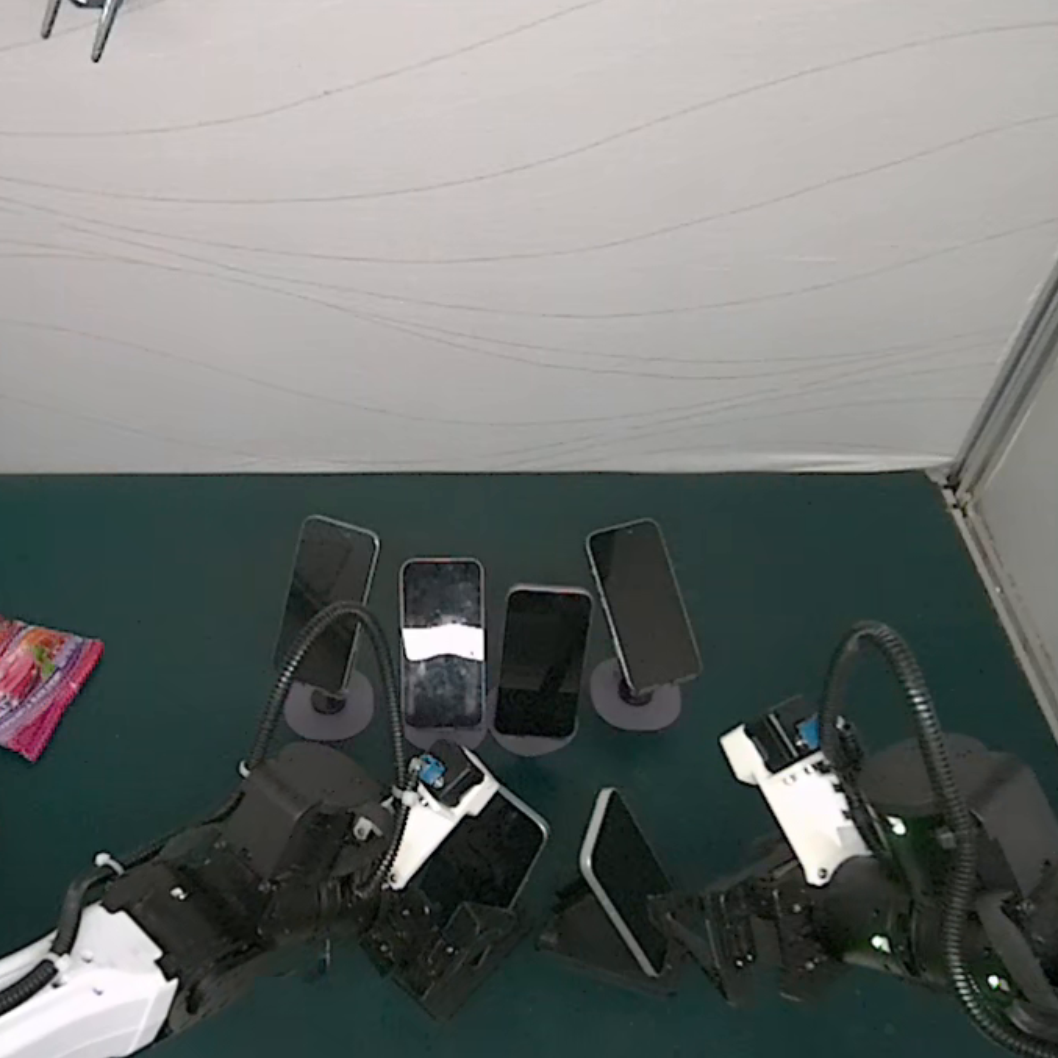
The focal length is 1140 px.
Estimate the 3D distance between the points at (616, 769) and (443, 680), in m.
0.203
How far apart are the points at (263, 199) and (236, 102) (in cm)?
8.1
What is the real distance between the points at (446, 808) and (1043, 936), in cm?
32.4
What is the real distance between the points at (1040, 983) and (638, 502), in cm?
80.8
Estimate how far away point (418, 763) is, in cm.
68.6
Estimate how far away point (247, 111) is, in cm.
95.0
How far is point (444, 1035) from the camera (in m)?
0.871
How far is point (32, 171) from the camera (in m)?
0.994
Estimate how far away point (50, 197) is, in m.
1.009
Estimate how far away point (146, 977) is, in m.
0.562
